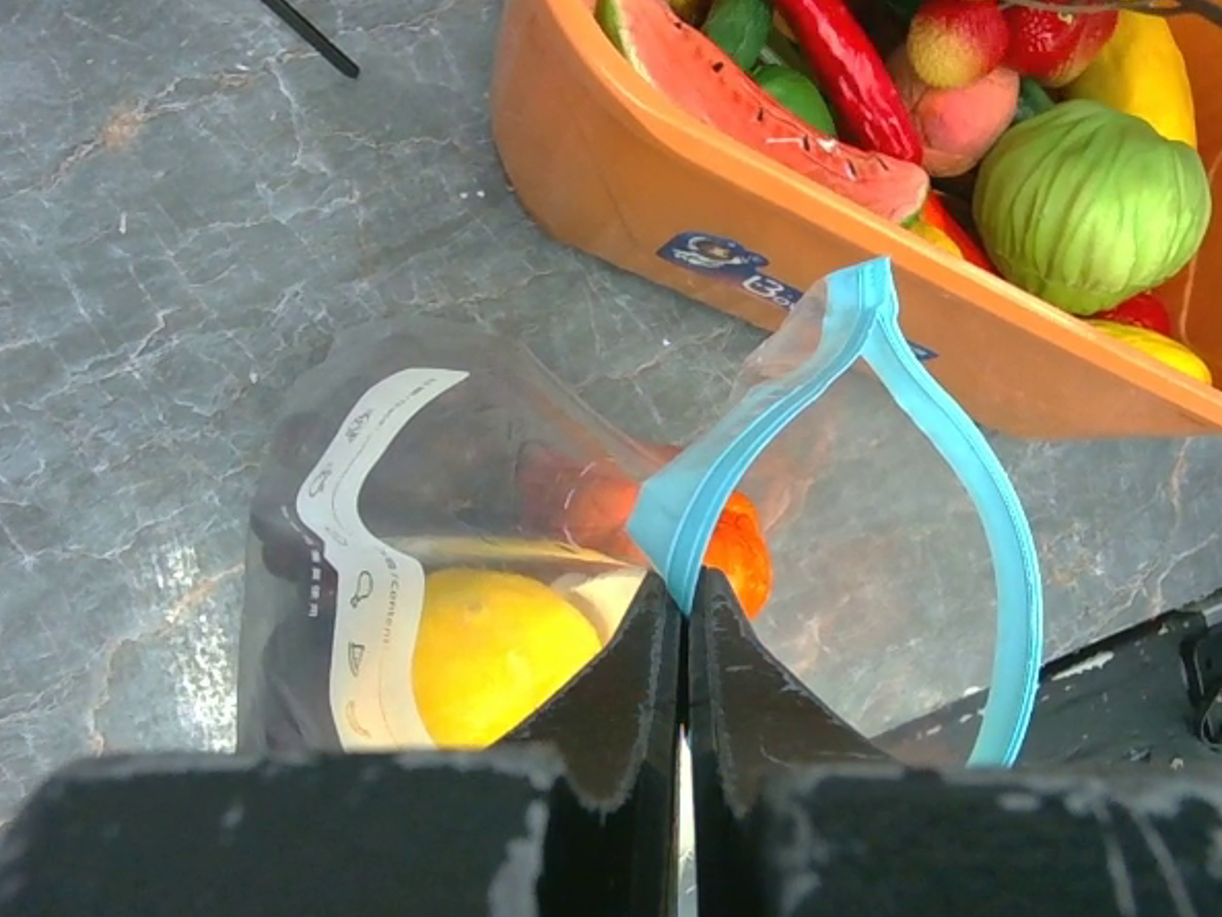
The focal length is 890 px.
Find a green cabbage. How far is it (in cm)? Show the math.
Position in the image: (1093, 194)
Opposite edges: (985, 155), (1190, 258)
Span in pixels = sqrt((1190 - 985)^2 + (258 - 155)^2) = 229 px
True span ≈ 9.6 cm
Depth = focal length * true span / span in pixels = 890 * 9.6 / 229 = 37.3 cm
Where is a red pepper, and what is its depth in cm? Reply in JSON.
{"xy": [856, 85], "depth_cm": 35.7}
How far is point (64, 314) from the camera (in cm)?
32.3
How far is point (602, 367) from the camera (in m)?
0.40
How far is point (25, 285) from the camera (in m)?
0.32
